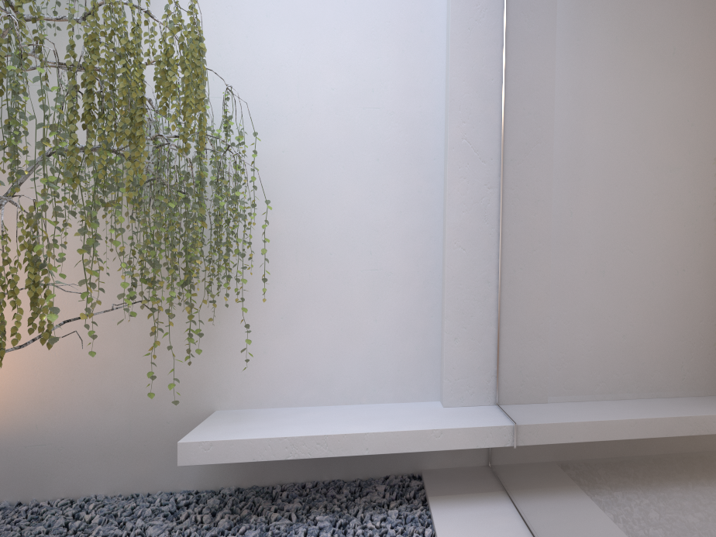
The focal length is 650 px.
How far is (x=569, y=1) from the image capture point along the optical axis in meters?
2.25

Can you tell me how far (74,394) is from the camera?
3.73m

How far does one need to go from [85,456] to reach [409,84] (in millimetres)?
2508

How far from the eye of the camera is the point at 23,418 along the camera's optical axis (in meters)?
3.73

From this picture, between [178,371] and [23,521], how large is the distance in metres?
0.89

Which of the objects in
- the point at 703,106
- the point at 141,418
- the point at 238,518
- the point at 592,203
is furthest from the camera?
the point at 141,418

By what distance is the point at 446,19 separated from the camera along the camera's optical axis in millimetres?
3702

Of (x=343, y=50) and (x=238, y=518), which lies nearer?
(x=238, y=518)

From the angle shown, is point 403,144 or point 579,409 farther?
point 403,144

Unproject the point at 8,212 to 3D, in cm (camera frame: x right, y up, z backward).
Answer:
(-162, 25, -375)

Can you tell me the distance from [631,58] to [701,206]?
599 mm

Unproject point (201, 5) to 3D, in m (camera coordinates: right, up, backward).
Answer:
(-0.77, 1.33, -3.74)

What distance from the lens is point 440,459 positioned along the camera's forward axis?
144 inches

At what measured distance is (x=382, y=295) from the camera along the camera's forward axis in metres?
3.69

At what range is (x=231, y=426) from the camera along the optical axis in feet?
10.8

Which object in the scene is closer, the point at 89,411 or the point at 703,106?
the point at 703,106

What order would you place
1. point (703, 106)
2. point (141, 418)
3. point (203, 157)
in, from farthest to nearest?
1. point (141, 418)
2. point (203, 157)
3. point (703, 106)

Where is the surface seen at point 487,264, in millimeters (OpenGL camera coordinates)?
(677, 26, -3492)

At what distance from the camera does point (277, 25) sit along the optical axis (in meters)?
3.73

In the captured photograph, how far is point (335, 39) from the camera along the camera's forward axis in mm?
3723

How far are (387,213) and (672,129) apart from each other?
2396 millimetres

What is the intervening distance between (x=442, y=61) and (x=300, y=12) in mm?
768

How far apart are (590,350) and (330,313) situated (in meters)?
1.98
